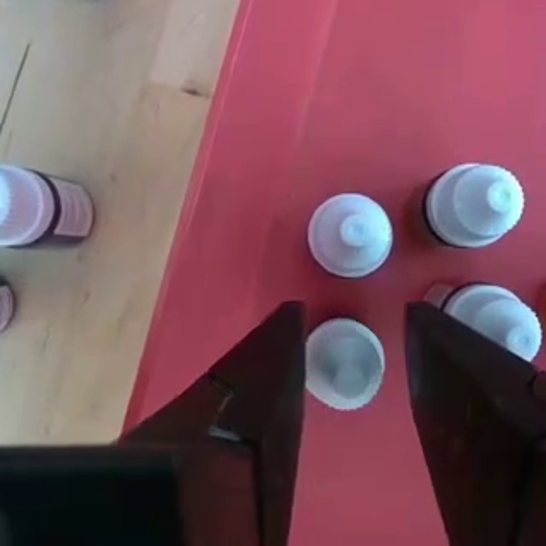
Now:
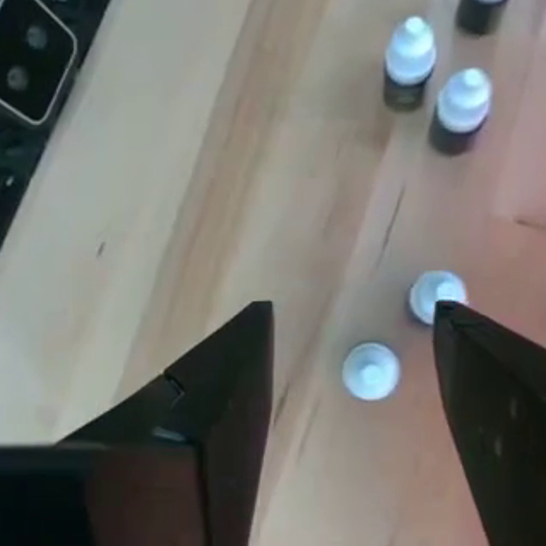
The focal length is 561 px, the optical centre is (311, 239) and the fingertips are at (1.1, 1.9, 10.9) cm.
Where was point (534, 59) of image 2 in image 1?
out of view
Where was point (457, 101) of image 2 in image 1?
out of view
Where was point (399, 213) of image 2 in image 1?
[21, 80]
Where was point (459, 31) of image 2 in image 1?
out of view
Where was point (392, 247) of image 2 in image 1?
[14, 128]
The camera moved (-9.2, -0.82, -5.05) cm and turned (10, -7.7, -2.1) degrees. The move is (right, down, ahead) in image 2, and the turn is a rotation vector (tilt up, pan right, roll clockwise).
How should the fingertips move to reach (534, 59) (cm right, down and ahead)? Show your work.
In image 1: out of view, so can't triangulate
Estimated depth ≈ 22.8 cm
Right of the camera ≈ 9.2 cm
Down from the camera ≈ -7.4 cm
Offset = (right, down, depth) - fingertips = (9.2, -7.4, 22.8) - (1.1, 1.9, 10.9) = (8.1, -9.3, 11.9) cm
Is that point where the fingertips would close? no
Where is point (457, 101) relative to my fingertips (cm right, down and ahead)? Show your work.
In image 1: out of view, so can't triangulate
Estimated depth ≈ 18.8 cm
Right of the camera = (x - centre x) × depth / focal length = (457 - 311) × 18.8 / 561 = 4.9 cm
Down from the camera = (y - centre y) × depth / focal length = (101 - 239) × 18.8 / 561 = -4.6 cm
Offset = (right, down, depth) - fingertips = (4.9, -4.6, 18.8) - (1.1, 1.9, 10.9) = (3.8, -6.5, 7.9) cm
Is that point where the fingertips would close? no
